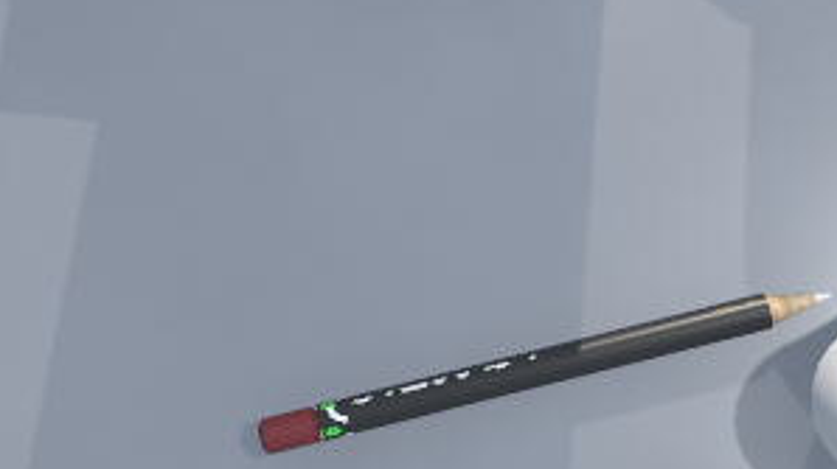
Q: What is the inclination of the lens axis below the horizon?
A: ~78°
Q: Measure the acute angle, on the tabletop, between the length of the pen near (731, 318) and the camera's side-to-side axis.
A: ~13°
